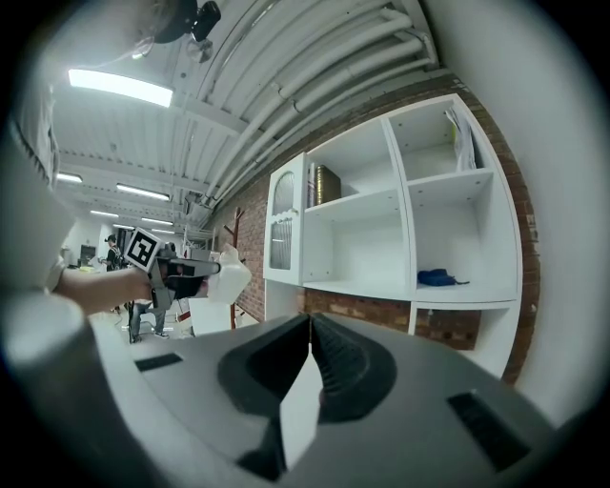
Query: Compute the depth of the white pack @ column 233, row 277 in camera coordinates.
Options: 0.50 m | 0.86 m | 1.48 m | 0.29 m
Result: 0.29 m
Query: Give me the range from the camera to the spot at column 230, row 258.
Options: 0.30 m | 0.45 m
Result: 0.30 m
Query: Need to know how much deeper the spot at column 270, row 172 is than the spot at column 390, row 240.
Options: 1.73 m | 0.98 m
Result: 0.98 m
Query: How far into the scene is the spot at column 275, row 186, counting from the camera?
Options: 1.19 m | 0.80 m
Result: 0.80 m
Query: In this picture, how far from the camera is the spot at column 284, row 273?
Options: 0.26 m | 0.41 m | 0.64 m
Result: 0.64 m
